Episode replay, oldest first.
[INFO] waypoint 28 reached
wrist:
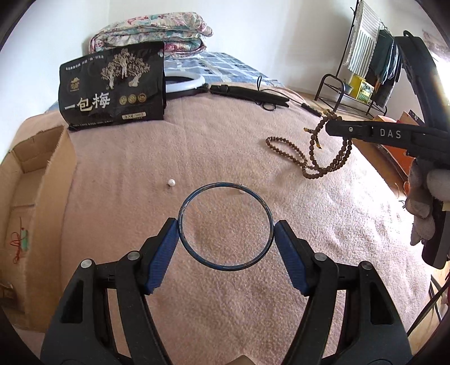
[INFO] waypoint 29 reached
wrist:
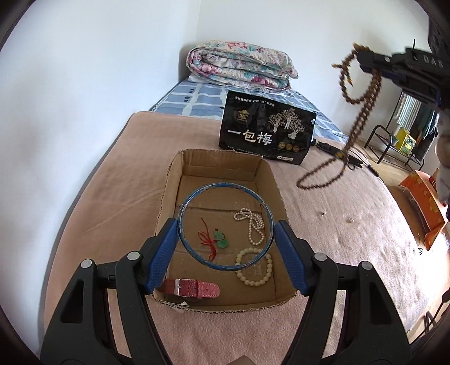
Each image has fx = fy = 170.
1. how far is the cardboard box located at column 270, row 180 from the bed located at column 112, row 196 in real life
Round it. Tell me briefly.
12 inches
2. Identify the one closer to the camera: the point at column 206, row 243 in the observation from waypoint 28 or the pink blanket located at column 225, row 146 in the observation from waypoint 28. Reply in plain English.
Looks like the point at column 206, row 243 in the observation from waypoint 28.
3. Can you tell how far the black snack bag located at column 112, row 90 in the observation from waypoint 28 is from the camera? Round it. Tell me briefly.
Approximately 9 inches.
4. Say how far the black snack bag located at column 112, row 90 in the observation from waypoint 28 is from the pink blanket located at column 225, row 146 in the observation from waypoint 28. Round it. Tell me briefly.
Best guess: 9 inches.
